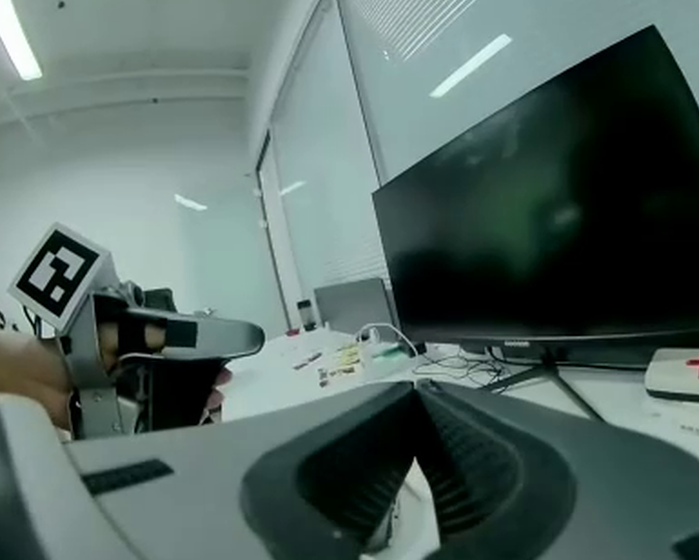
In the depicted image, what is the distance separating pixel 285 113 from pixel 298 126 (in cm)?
32.5

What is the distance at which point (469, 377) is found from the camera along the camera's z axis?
21.20 inches

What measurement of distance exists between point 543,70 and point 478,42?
0.616 feet

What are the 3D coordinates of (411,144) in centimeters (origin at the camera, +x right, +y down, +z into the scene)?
(16.6, -38.8, 71.2)

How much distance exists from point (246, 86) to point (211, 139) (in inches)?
30.31

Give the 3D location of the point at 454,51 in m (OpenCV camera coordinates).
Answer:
(0.229, -0.548, 0.494)

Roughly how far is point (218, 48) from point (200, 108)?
0.719m

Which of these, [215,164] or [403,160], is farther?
[215,164]

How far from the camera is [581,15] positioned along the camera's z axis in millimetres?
231

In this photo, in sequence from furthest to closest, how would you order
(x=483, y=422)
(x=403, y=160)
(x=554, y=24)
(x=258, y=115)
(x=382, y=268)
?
(x=258, y=115)
(x=382, y=268)
(x=403, y=160)
(x=554, y=24)
(x=483, y=422)

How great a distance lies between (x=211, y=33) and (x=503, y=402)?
3.574m

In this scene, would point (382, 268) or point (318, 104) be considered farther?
point (318, 104)

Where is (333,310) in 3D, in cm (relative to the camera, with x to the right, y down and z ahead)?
(-8.6, 15.4, 143.7)

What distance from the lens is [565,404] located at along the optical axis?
320mm

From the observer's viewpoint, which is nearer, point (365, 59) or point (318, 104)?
point (365, 59)

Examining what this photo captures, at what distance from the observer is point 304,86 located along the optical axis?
52.34 inches

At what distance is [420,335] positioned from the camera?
0.582 metres

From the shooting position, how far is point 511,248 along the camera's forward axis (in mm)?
351

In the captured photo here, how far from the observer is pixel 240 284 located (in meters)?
2.831

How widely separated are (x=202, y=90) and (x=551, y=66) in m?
3.676

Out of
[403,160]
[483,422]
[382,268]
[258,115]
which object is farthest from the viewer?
[258,115]

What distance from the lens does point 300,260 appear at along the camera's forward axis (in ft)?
6.186

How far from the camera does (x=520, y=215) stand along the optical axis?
327 millimetres
